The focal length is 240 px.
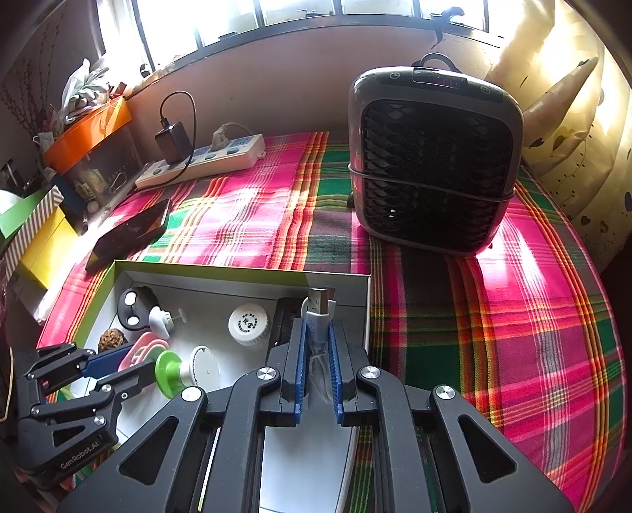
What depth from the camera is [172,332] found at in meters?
0.164

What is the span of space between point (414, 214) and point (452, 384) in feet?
0.372

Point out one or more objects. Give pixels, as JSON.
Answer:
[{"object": "white USB cable", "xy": [318, 316]}]

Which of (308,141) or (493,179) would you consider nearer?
(493,179)

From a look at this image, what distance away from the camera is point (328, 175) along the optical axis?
274 mm

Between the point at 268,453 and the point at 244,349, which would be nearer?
the point at 268,453

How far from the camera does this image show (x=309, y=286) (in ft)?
0.488

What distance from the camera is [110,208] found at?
375 millimetres

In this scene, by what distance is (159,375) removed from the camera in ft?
0.367

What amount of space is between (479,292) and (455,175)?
0.089 metres

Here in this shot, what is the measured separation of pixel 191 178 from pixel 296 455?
1.264 ft

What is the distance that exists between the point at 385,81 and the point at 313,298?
12.7 cm

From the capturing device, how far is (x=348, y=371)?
7.8 centimetres

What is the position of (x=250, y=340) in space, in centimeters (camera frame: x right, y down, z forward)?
(-3.7, 4.4, 13.4)

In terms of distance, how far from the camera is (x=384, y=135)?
12.4 centimetres

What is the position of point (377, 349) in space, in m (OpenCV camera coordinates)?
(0.039, 0.053, 0.141)

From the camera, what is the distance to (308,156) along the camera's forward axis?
1.035 feet

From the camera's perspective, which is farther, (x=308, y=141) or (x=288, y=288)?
(x=308, y=141)
